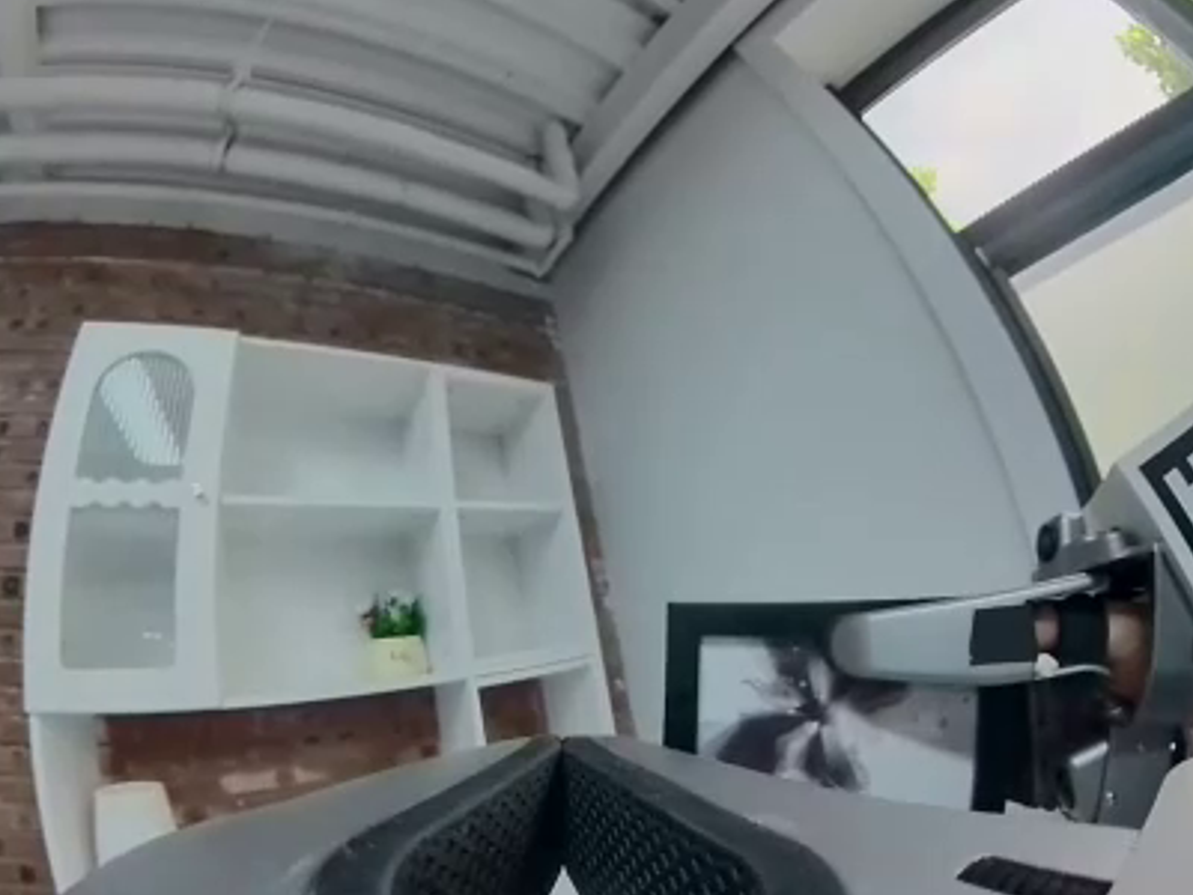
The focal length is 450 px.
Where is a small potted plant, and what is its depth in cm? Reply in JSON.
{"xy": [395, 622], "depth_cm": 86.6}
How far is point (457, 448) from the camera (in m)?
1.19
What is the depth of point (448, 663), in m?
0.82
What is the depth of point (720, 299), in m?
1.05
